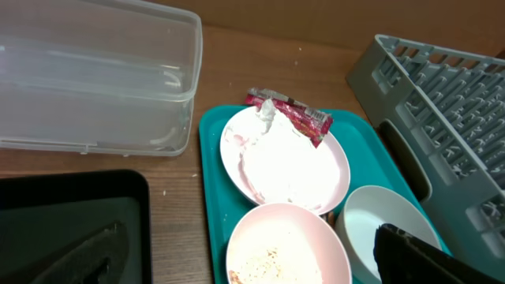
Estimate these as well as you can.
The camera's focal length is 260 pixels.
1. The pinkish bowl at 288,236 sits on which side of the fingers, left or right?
right
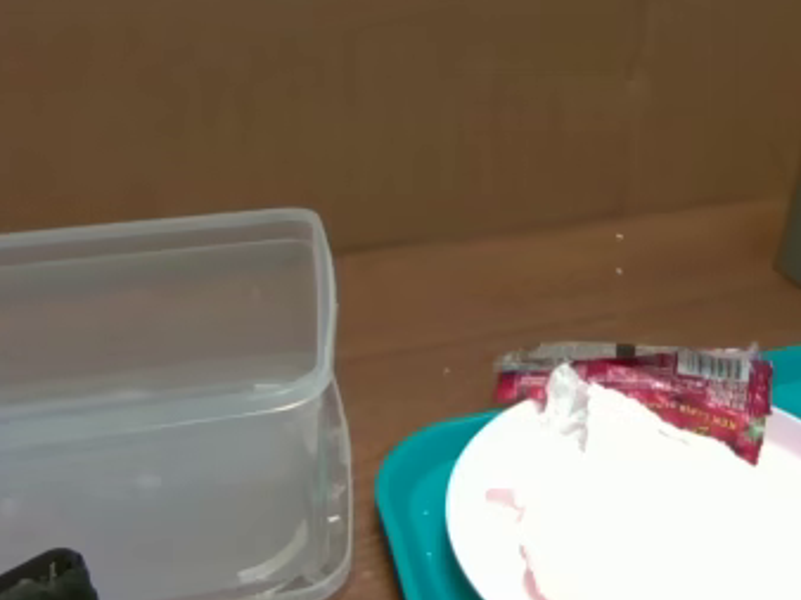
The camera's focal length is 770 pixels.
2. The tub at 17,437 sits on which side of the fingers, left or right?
left
